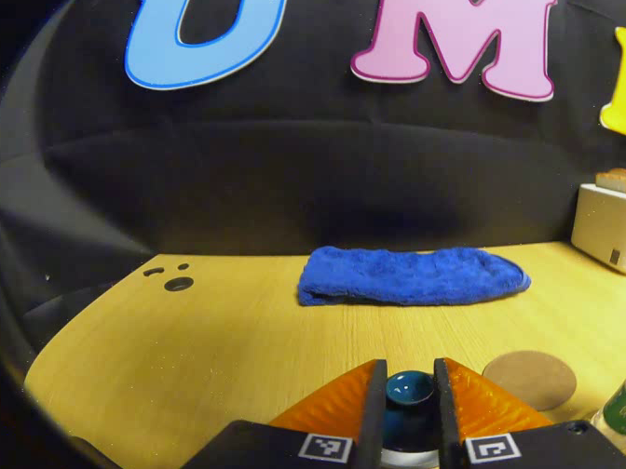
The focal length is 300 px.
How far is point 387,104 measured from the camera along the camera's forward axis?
0.400 metres

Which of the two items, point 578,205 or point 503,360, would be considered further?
point 578,205

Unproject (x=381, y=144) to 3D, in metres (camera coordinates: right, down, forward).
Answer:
(0.099, -0.156, 0.435)

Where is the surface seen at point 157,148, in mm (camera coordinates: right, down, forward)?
(-280, -156, 450)

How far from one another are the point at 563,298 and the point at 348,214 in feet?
1.244

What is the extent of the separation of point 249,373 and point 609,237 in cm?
63.1

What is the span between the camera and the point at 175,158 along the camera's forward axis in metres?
0.462

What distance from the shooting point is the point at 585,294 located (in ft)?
1.011

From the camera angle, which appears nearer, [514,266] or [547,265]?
[514,266]

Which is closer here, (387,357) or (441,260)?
(387,357)

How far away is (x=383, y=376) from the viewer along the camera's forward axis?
4.69 inches

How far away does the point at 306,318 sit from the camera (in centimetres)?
37.9

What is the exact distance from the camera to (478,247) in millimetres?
529

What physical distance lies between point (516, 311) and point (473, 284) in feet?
0.262

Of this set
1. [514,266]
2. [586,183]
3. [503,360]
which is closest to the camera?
[503,360]

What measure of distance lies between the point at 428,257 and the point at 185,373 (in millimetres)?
444

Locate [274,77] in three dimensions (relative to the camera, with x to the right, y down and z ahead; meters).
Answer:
(-0.075, -0.253, 0.387)

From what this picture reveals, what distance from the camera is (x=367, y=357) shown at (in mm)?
290

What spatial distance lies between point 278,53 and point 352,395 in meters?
0.456

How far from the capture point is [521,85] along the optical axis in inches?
13.60

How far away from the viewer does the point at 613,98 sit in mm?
300

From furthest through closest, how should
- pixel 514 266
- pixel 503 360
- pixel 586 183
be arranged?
1. pixel 586 183
2. pixel 514 266
3. pixel 503 360

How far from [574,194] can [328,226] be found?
1.653 feet
